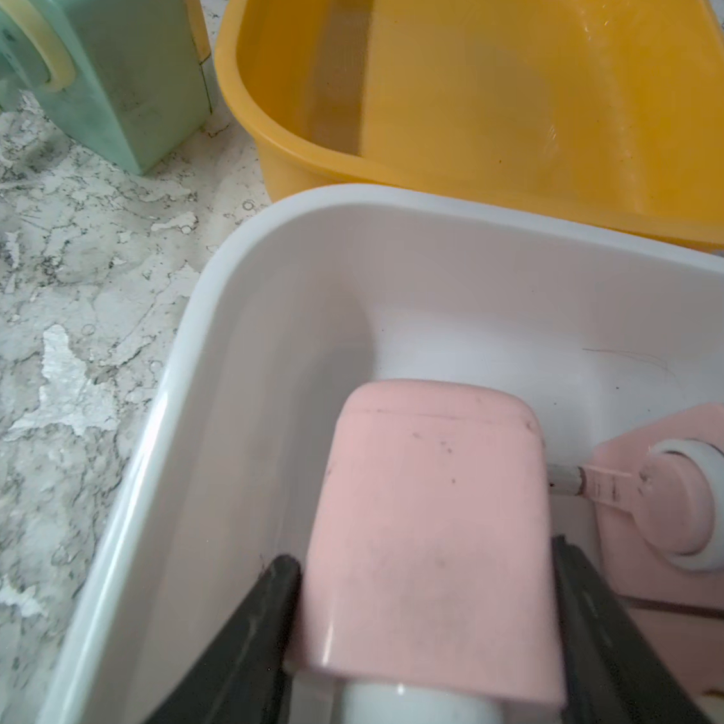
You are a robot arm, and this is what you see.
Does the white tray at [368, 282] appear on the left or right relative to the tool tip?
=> Left, I think.
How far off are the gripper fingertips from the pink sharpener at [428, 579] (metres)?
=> The gap is 0.024 m.
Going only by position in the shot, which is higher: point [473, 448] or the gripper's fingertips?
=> Point [473, 448] is higher in the shot.
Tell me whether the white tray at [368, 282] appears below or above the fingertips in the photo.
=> In the photo, the white tray at [368, 282] is above the fingertips.
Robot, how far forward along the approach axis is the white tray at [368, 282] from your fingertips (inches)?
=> Approx. 4.0 in.
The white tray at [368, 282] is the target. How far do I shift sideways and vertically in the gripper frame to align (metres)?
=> Shift 0.022 m left and 0.028 m up.
